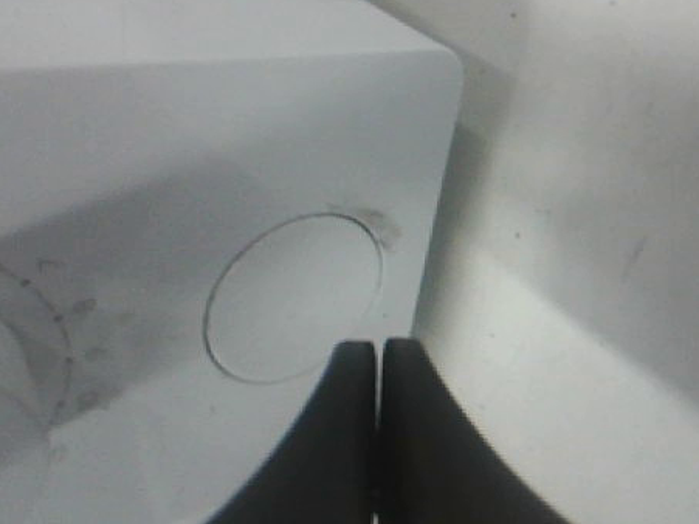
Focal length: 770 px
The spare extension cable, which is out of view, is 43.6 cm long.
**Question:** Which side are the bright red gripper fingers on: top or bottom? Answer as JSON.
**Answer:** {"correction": "the gripper fingers are black, not red", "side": "bottom"}

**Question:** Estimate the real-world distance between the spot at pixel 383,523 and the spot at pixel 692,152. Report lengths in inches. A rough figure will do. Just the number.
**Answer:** 3

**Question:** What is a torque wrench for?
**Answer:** It tightens bolts or nuts to a set torque.

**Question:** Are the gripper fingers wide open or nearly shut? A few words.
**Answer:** Nearly shut

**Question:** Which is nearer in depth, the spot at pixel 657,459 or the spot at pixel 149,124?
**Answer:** spot at pixel 149,124

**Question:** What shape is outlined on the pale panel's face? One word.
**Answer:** Circle

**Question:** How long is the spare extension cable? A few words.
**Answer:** 43.6 cm

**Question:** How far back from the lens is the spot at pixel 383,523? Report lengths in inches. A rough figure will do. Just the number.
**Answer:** 4

